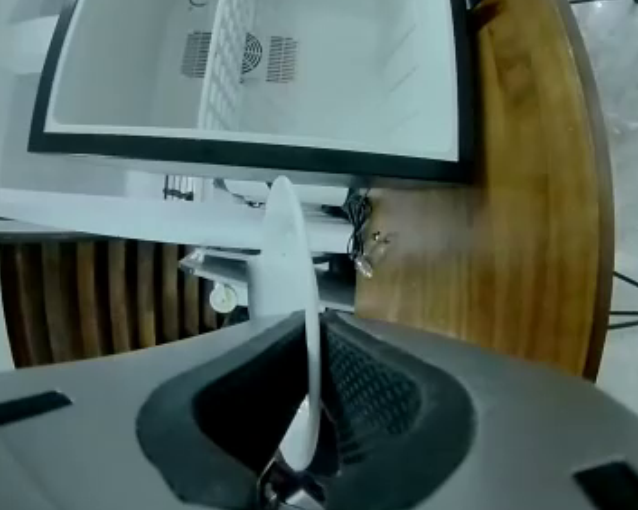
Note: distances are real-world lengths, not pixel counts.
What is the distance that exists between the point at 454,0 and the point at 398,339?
0.362 m

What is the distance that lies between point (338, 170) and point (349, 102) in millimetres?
237

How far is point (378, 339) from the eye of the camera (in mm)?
93

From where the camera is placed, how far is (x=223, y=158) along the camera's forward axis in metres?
0.217

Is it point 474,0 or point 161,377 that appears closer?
point 161,377

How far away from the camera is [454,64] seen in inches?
9.08

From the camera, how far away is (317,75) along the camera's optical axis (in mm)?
373

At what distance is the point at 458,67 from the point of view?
0.231 meters

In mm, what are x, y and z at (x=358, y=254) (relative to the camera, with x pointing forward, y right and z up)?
(768, 110, 1)

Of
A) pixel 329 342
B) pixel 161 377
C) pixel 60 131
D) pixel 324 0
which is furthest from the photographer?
pixel 324 0

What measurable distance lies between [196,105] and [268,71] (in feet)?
0.427

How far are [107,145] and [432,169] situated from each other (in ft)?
1.026

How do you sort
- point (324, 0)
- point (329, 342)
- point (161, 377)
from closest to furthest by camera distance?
point (161, 377) → point (329, 342) → point (324, 0)

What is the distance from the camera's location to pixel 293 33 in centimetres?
34.6

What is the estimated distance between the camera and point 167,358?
7.3cm

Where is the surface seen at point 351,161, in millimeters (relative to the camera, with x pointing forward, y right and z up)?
(234, 30, 83)

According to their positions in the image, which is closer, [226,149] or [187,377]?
[187,377]

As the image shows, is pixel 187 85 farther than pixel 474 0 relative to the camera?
Yes

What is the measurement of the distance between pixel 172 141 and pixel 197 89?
0.745ft

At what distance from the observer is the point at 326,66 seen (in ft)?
1.216

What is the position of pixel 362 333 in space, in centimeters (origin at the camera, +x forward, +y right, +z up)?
(9.7, 1.5, -2.8)

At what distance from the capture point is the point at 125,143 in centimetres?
19.8

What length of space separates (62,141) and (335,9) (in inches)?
17.85
